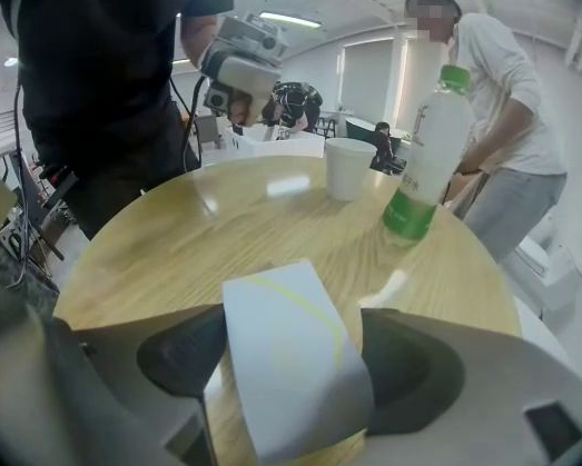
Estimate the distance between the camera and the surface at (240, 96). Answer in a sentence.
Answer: Its depth is about 13.5 cm.
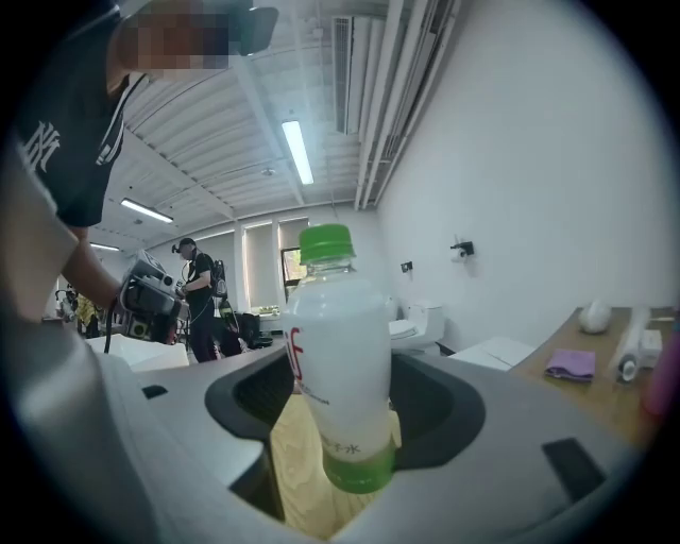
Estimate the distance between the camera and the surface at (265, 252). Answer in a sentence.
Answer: Its depth is about 342.7 cm.
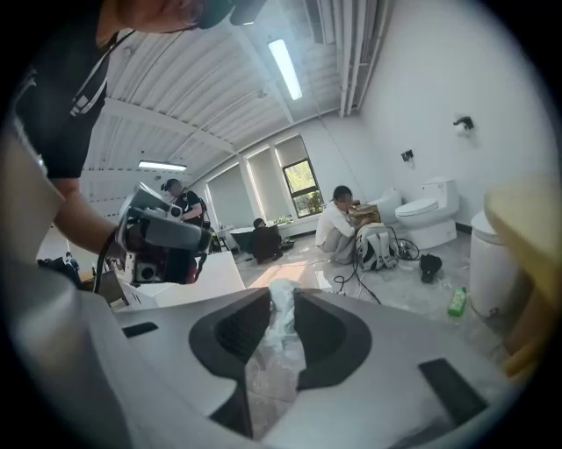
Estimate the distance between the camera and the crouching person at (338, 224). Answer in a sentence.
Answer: Its depth is about 134.1 cm.
